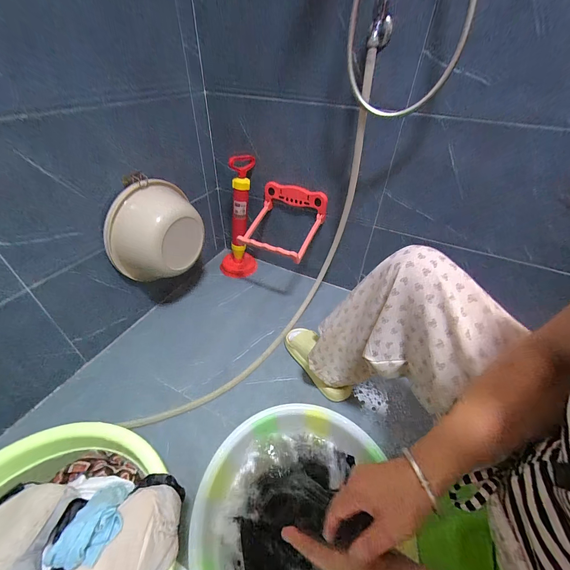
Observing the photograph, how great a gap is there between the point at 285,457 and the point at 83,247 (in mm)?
683

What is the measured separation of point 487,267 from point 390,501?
2.356ft

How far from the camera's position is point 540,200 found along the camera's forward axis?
63.4 centimetres

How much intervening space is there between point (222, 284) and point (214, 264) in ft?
0.41

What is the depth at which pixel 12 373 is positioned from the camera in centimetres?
62.1

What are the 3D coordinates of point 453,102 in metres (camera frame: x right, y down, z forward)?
(0.378, -0.410, 0.600)

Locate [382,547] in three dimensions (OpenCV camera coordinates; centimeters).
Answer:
(9.5, 25.5, 25.9)

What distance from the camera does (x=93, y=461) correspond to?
47.9 centimetres

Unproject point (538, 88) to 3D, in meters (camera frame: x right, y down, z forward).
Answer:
(0.502, -0.389, 0.530)

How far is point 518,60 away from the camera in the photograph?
1.704 ft

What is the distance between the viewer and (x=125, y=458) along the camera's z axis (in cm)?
49.1

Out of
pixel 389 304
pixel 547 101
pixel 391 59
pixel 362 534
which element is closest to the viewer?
pixel 362 534

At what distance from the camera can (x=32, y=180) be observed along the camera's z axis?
535mm

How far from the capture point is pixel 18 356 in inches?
24.54

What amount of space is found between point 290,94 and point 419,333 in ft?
2.47

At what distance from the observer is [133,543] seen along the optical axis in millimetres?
376

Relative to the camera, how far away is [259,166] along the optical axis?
100.9 cm

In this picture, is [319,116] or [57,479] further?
[319,116]

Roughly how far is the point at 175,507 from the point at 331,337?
1.303ft

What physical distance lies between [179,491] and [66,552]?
0.15 m

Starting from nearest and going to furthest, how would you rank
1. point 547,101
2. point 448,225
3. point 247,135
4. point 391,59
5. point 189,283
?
point 547,101 → point 391,59 → point 448,225 → point 247,135 → point 189,283

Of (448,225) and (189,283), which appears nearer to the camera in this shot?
(448,225)

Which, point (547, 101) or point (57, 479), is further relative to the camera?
point (547, 101)
